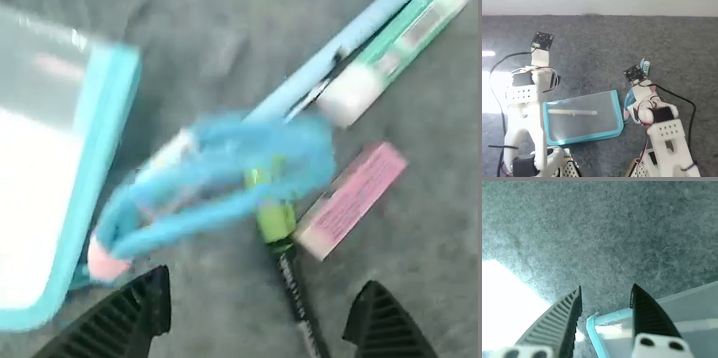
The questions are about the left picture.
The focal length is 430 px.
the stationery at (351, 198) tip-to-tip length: 0.060 m.
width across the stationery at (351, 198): 0.019 m.
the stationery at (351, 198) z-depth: 0.186 m.
